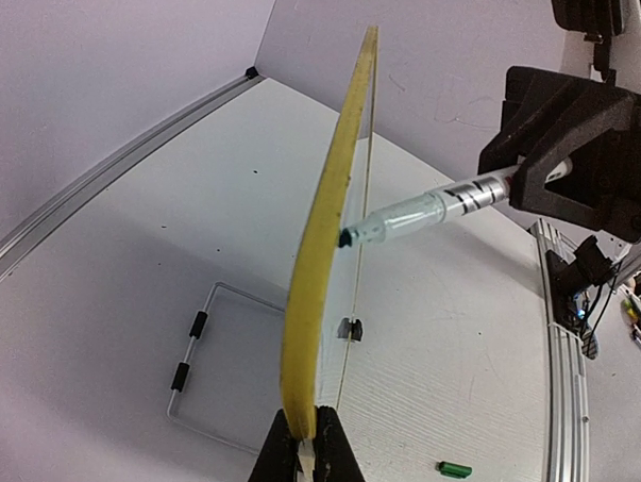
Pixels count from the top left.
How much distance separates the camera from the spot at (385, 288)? 47 cm.
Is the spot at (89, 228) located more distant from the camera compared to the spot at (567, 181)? Yep.
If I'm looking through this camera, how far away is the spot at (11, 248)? 31 cm.
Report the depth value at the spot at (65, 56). 28 cm.
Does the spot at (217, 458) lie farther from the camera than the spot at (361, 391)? Nope.
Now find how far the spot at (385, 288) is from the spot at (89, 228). 37 cm.
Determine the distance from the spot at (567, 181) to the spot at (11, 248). 49 cm.
